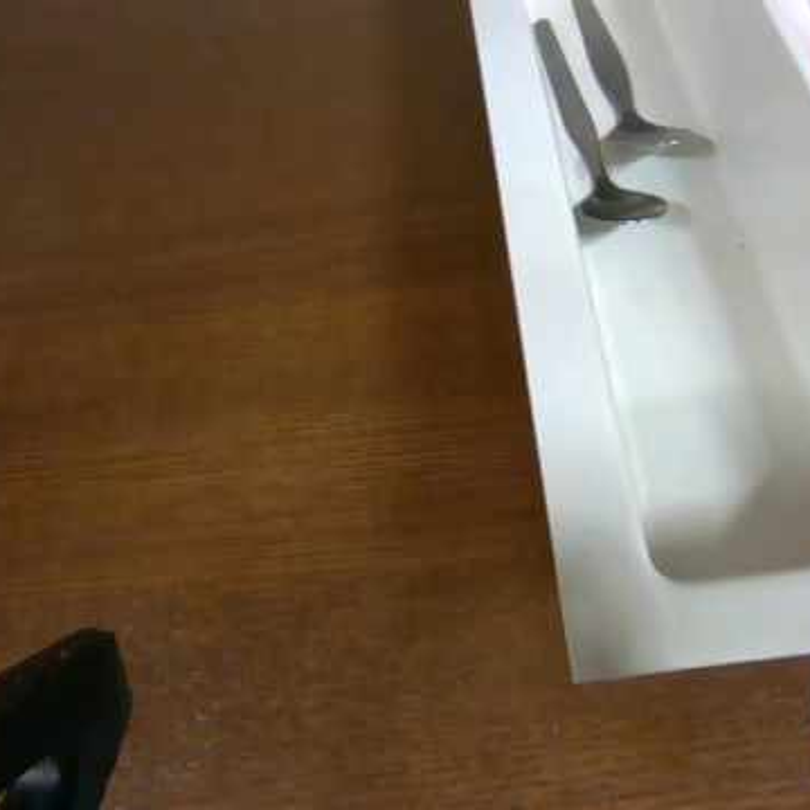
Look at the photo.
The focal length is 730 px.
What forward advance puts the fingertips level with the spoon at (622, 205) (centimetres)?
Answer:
Looking down the gripper's axis, the fingertips are behind the spoon at (622, 205) by 18.4 centimetres.
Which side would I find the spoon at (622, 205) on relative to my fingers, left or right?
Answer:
The lateral correction needed for the spoon at (622, 205) is to the right.
